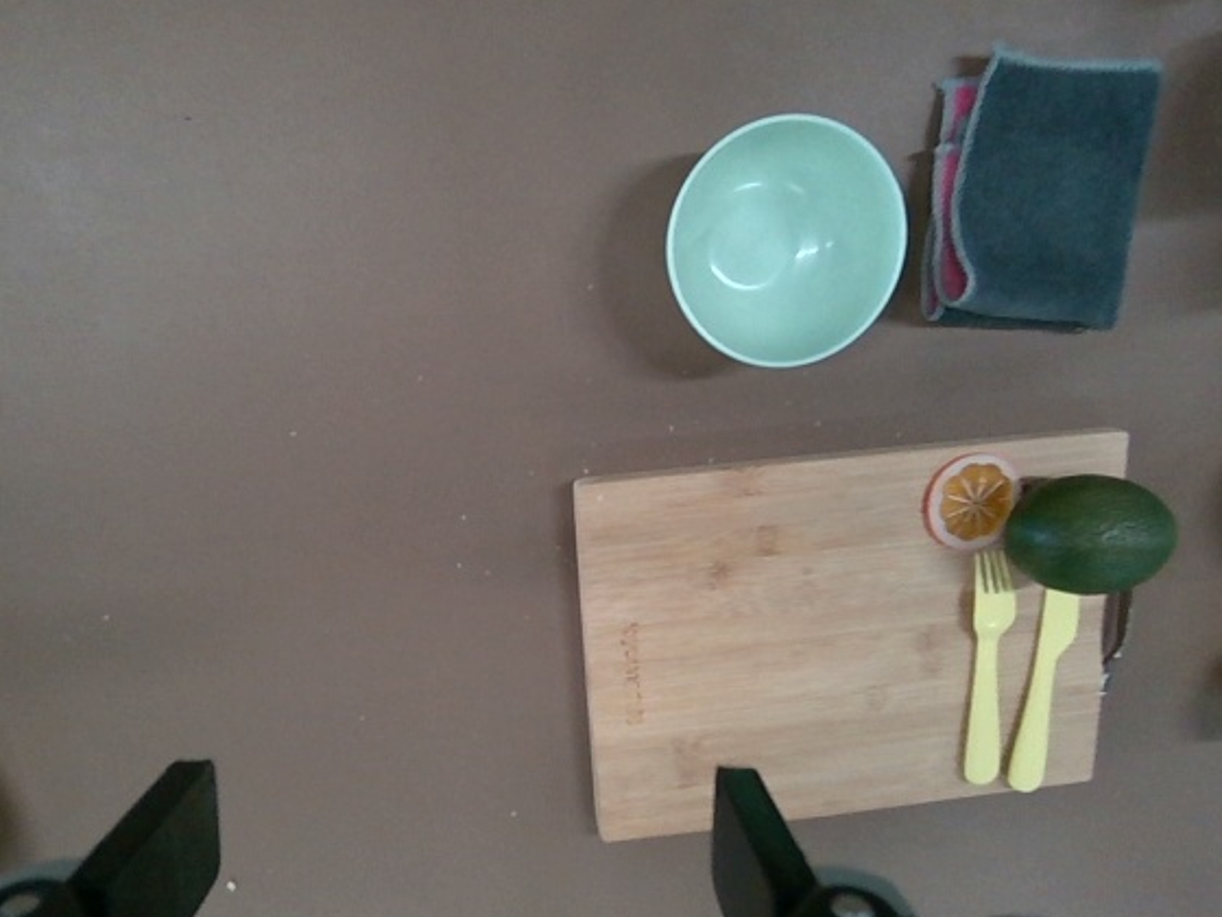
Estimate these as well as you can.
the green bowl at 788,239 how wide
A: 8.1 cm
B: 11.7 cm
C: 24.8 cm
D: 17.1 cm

B

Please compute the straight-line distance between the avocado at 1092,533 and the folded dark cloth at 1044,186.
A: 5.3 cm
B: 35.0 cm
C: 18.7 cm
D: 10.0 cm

C

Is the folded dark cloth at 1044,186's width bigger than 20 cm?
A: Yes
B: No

B

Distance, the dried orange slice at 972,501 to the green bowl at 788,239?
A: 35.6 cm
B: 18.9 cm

B

